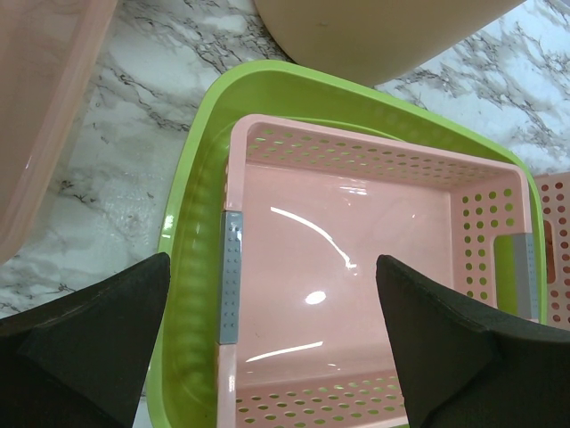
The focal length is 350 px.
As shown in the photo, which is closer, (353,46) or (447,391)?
(447,391)

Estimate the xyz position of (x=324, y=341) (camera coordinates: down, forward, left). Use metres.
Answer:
(0.114, 0.323, -0.034)

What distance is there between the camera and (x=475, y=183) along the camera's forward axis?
1.215ft

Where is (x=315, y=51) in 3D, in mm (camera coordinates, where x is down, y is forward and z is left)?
(-149, 310, -25)

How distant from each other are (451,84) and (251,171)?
0.298m

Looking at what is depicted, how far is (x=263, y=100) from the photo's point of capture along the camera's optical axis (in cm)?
26.9

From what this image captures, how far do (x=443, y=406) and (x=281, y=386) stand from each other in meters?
0.229

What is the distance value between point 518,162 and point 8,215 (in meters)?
0.403

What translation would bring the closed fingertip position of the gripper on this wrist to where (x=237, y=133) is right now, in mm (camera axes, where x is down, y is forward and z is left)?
(-73, 74, 26)

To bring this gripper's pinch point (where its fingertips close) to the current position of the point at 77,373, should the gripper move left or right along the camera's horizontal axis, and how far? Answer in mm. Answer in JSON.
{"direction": "left", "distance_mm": 45}

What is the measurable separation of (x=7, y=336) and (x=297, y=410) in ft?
0.744

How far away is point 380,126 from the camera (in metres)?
0.312

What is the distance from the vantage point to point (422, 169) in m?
0.328

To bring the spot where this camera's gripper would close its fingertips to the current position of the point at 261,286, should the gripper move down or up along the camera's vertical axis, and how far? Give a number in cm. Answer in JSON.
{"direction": "down", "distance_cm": 4.1}

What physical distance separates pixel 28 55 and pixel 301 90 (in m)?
0.201

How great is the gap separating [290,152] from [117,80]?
150mm

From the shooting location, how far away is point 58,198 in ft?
0.826

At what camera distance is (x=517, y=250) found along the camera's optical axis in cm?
33.4

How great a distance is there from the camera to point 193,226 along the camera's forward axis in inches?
11.08

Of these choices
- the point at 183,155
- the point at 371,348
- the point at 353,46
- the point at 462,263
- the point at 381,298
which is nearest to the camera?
the point at 381,298

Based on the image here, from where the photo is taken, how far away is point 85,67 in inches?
6.64

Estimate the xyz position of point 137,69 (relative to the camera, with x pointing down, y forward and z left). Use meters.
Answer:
(-0.122, 0.285, 0.124)

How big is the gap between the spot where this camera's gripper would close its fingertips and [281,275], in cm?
16.7

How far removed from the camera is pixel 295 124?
240mm

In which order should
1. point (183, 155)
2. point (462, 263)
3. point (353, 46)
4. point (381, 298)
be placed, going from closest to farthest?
point (381, 298) < point (183, 155) < point (353, 46) < point (462, 263)

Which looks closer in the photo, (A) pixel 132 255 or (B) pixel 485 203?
(A) pixel 132 255
